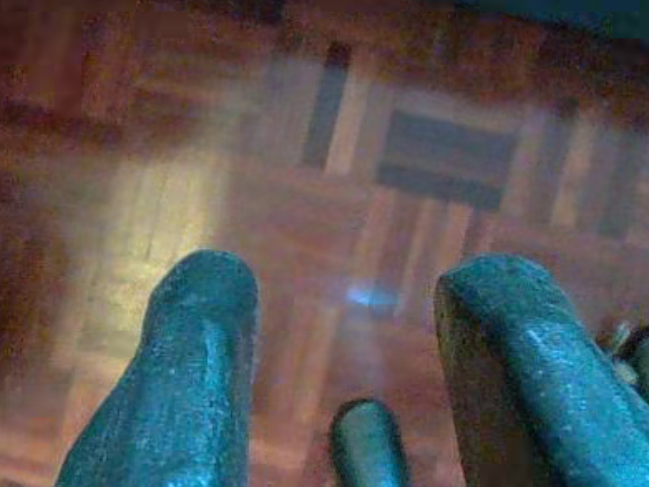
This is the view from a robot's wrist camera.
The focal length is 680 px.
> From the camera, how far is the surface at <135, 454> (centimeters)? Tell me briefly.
5.9cm or so.
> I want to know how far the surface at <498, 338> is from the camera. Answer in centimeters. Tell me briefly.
Close to 7.7cm.
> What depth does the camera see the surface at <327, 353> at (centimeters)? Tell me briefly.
Approximately 67.2cm.
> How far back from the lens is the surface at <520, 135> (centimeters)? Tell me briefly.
The depth is 67.3cm.
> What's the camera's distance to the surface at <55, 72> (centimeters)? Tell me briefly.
The depth is 65.2cm.
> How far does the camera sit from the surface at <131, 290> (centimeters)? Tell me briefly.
Looks like 66.1cm.
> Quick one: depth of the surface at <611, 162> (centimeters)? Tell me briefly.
68.0cm, roughly.
